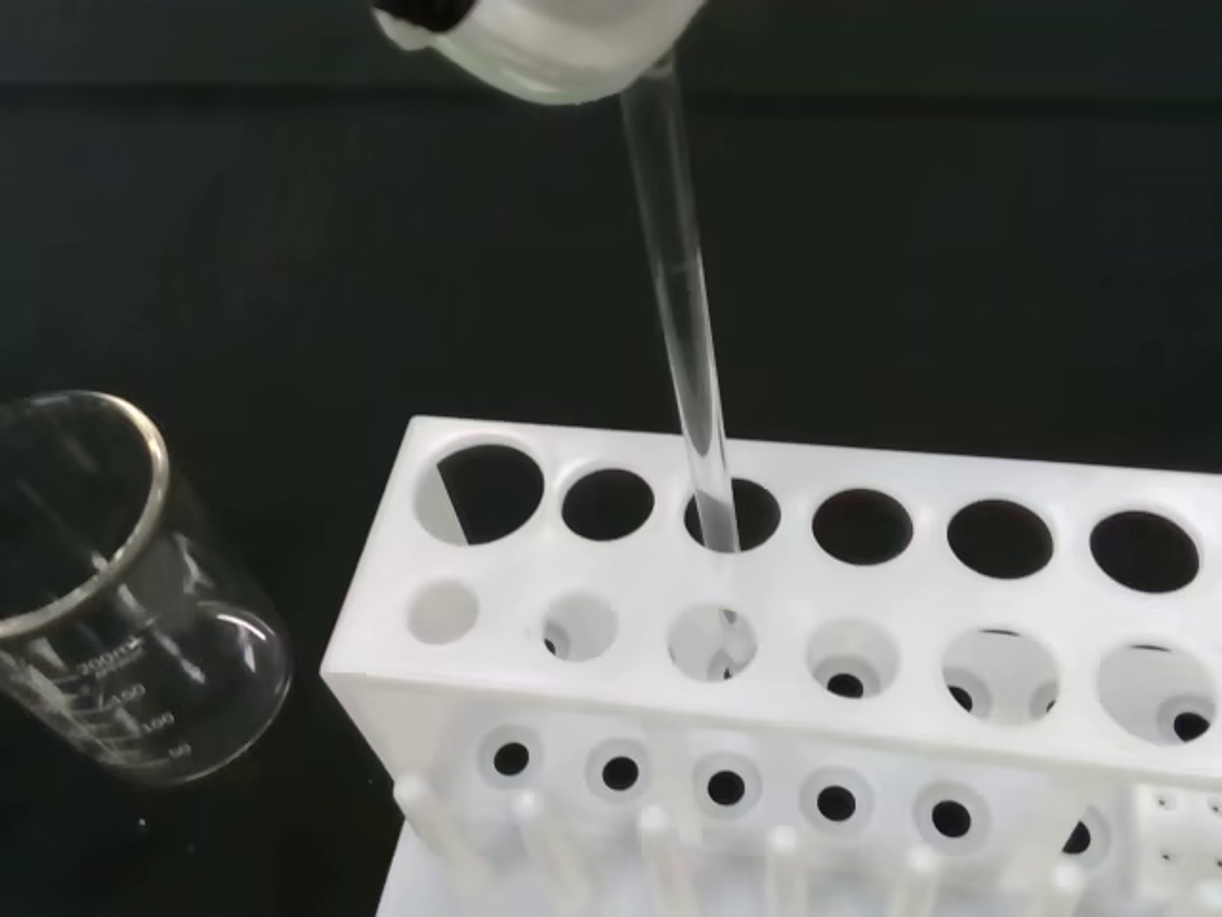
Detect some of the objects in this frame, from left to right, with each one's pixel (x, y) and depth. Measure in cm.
- glass beaker: [125, 625]; 27.0 cm
- white test tube rack: [921, 684]; 22.9 cm

